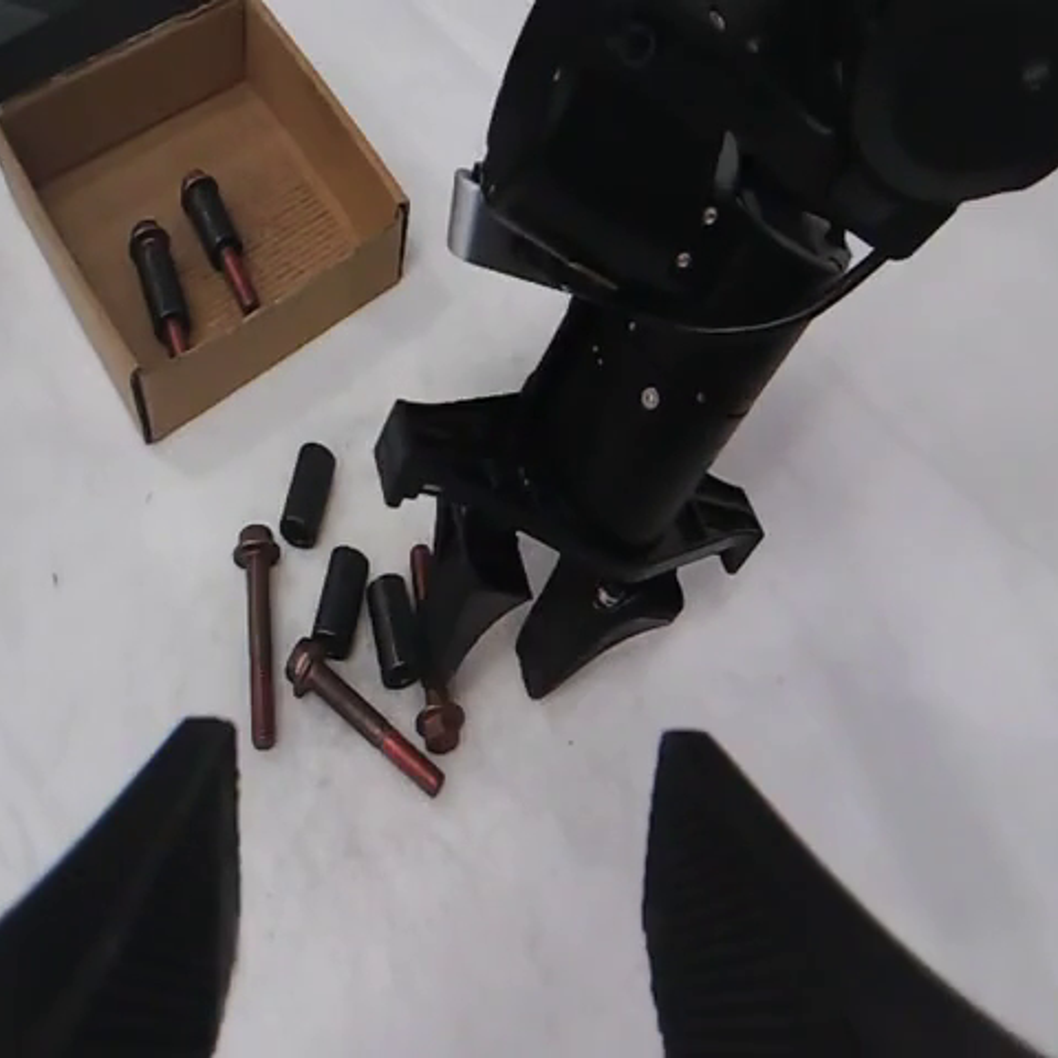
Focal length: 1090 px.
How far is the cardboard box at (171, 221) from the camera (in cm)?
46.9
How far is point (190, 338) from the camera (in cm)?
45.5
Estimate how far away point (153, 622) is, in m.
0.391
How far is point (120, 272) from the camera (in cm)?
47.6
